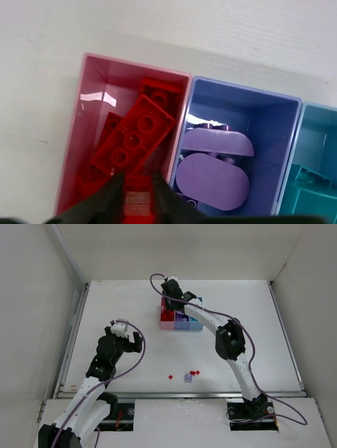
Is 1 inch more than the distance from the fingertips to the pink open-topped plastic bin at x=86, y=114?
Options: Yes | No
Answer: No
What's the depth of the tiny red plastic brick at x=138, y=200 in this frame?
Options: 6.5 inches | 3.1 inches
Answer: 6.5 inches
